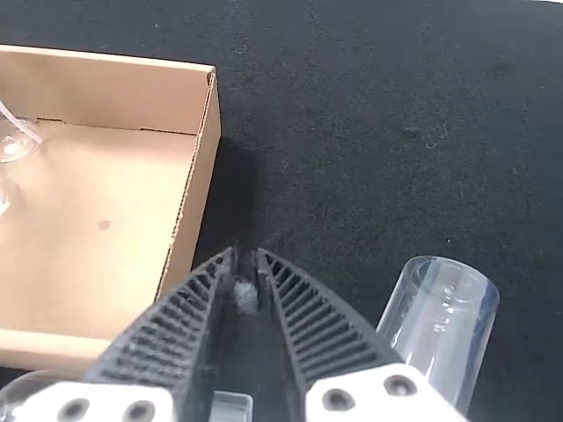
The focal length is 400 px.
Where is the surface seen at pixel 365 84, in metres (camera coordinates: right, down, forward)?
(0.064, -0.088, 0.288)

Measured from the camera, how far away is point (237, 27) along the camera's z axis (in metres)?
0.319

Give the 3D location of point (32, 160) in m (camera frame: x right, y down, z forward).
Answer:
(-0.147, -0.028, 0.241)

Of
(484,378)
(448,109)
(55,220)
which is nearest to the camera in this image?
(484,378)

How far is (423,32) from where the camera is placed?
321 millimetres

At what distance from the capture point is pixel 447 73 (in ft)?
0.970

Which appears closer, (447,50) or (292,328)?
(292,328)

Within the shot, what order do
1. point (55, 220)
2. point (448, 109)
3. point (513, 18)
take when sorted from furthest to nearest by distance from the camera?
point (513, 18) > point (448, 109) > point (55, 220)

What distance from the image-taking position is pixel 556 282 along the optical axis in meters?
0.210

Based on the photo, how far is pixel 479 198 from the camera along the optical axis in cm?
23.7

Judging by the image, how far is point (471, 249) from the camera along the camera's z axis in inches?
8.63

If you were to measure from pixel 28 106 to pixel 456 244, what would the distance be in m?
0.267

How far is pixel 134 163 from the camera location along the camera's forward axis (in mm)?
242

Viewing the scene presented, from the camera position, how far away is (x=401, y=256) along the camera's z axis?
21.6cm

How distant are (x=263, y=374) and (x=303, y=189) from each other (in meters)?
0.105

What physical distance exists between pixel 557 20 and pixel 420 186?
23.1cm

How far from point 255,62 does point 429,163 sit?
0.145 meters

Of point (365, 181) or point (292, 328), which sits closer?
point (292, 328)

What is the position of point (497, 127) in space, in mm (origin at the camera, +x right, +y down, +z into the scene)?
(148, -54, 268)

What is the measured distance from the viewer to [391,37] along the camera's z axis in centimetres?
31.7

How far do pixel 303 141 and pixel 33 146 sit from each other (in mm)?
167

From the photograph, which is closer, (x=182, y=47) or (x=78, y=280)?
(x=78, y=280)

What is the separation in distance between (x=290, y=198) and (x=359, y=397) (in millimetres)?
163
